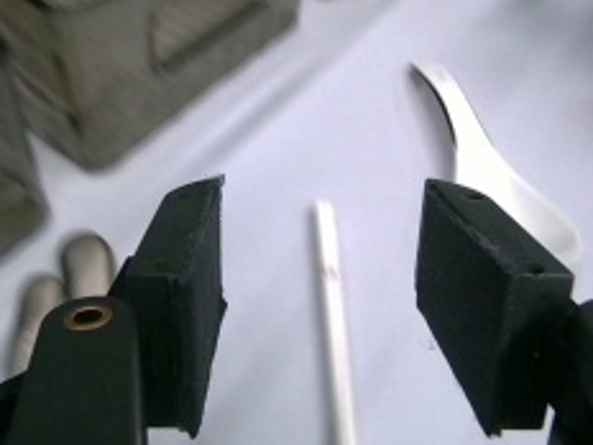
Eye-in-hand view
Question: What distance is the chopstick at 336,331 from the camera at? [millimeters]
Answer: 196 mm

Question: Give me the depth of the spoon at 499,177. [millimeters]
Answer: 248 mm

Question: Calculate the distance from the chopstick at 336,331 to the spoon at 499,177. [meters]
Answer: 0.108 m

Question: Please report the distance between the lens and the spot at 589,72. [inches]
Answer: 12.2 in

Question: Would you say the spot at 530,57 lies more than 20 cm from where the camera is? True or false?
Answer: True

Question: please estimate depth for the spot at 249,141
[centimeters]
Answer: 24.5 cm

